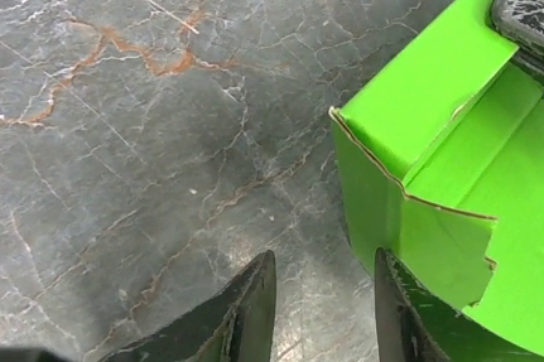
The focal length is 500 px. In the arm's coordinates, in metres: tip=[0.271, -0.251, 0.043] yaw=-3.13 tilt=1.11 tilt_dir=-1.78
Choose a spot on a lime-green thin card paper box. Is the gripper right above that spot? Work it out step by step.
Lime-green thin card paper box: at (470, 175)
Where the gripper would land: (286, 271)
Gap right in the picture ≈ 0.082 m
Gap up in the picture ≈ 0.043 m
Picture right, in the arm's axes = (cos(yaw), sin(yaw)) = (cos(-3.13), sin(-3.13)) = (-1.000, -0.012)
Picture up, in the arm's axes = (-sin(yaw), cos(yaw)) = (0.012, -1.000)
Move = gap right × picture right + gap up × picture up = 0.082 × (-1.000, -0.012) + 0.043 × (0.012, -1.000) = (-0.081, -0.044) m
New position = tip + move = (0.271, -0.251) + (-0.081, -0.044) = (0.190, -0.295) m
Distance to move = √((-0.081)² + (-0.044)²) = 0.092 m
Lined up (within 0.02 m)? 0.092 ≥ 0.02, so no
